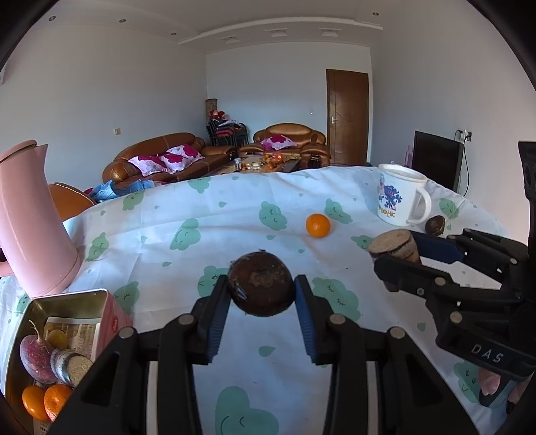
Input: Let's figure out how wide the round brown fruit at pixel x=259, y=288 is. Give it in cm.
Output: Around 3.4 cm across.
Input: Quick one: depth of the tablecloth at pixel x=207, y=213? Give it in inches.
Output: 13.2 in or so.
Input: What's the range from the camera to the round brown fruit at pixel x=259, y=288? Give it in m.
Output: Roughly 0.102 m.
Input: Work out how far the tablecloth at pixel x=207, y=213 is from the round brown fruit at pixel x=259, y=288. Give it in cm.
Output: It comes to 25.8 cm.
